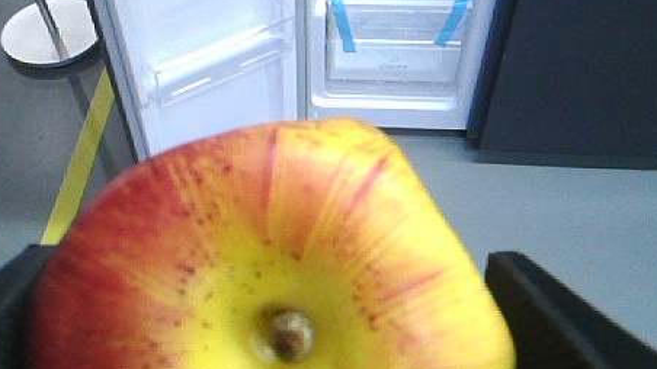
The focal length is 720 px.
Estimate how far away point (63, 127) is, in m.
1.734
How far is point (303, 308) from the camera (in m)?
0.100
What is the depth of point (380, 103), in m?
1.614
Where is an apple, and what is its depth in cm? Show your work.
Position in the image: (266, 317)
Opposite edges: (32, 305), (494, 305)
Size in pixels = 494 − 32 = 462 px
True size ≈ 6.3 cm
Depth = focal length × true size / size in pixels = 720 × 6.3 / 462 = 9.8 cm
